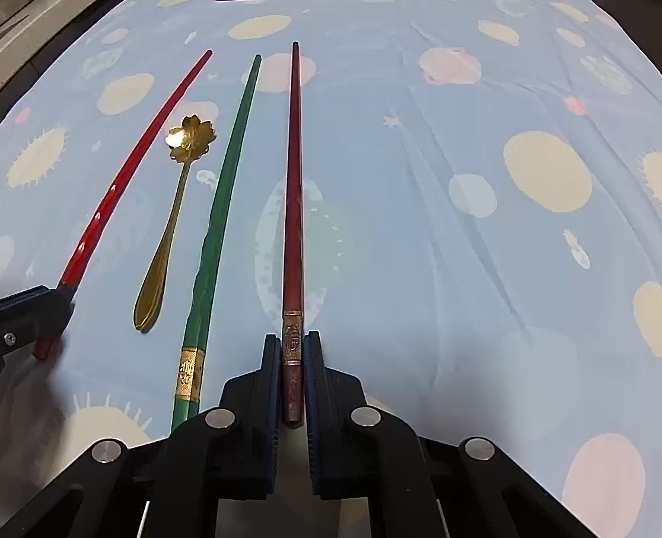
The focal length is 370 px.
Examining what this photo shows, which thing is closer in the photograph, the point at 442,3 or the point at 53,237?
the point at 53,237

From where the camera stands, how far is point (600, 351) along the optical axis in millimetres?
115

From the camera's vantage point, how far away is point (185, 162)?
0.582ft

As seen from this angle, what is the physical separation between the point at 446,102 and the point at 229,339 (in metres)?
0.165

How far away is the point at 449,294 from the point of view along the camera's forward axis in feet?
0.436

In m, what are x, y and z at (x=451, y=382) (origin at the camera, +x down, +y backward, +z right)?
(0.039, -0.117, 0.042)

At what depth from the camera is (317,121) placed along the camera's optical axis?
18.2 cm

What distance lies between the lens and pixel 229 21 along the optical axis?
26.3cm

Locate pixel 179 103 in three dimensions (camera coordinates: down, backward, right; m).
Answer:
(-0.107, -0.205, -0.096)

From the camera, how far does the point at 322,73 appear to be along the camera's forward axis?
0.670 ft

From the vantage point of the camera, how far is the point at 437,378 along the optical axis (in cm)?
11.9

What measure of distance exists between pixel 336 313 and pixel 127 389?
8.7 cm

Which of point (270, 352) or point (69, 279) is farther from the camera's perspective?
point (69, 279)

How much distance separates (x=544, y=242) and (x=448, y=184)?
0.165ft

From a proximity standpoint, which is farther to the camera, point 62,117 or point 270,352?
point 62,117

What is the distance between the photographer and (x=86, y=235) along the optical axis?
6.28 inches

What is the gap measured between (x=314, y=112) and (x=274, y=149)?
3.3 centimetres

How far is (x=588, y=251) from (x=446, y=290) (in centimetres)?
7.4

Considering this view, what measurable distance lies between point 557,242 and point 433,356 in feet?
0.255

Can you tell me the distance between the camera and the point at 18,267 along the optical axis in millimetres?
156

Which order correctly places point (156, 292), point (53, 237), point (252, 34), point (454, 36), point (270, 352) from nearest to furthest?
point (270, 352), point (156, 292), point (53, 237), point (454, 36), point (252, 34)

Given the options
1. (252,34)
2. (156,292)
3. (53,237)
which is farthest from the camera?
(252,34)

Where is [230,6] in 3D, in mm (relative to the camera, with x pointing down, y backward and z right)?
(-258, -283, -92)
